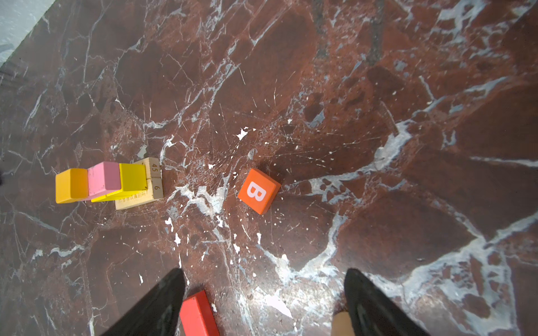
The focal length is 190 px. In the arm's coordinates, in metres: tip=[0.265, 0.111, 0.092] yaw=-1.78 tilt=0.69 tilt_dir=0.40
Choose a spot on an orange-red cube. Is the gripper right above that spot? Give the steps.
Orange-red cube: pixel (258, 191)
Going straight down, the gripper lands at: (299, 236)
Error right in the image: about -0.034 m
Error up in the image: about 0.039 m
Image right, in the arm's axes = (cos(yaw), sin(yaw)) = (cos(-1.78), sin(-1.78)) = (-0.208, -0.978)
Image up, in the arm's axes = (-sin(yaw), cos(yaw)) = (0.978, -0.208)
Move = error right * image right + error up * image up = -0.034 * (-0.208, -0.978) + 0.039 * (0.978, -0.208) = (0.045, 0.025) m
New position = tip + move = (0.265, 0.111) + (0.045, 0.025) = (0.310, 0.136) m
Length of the move = sqrt(0.045^2 + 0.025^2) = 0.051 m
Lined up (within 0.02 m)? 0.051 >= 0.02, so no
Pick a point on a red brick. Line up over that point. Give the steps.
Red brick: pixel (198, 315)
Going straight down, the gripper lands at: (299, 236)
Error right in the image: about -0.103 m
Error up in the image: about -0.081 m
Image right, in the arm's axes = (cos(yaw), sin(yaw)) = (cos(-1.78), sin(-1.78)) = (-0.208, -0.978)
Image up, in the arm's axes = (-sin(yaw), cos(yaw)) = (0.978, -0.208)
Move = error right * image right + error up * image up = -0.103 * (-0.208, -0.978) + (-0.081) * (0.978, -0.208) = (-0.058, 0.118) m
New position = tip + move = (0.265, 0.111) + (-0.058, 0.118) = (0.207, 0.229) m
Length of the move = sqrt((-0.058)^2 + 0.118^2) = 0.131 m
Already lined up (within 0.02 m)? 0.131 >= 0.02, so no
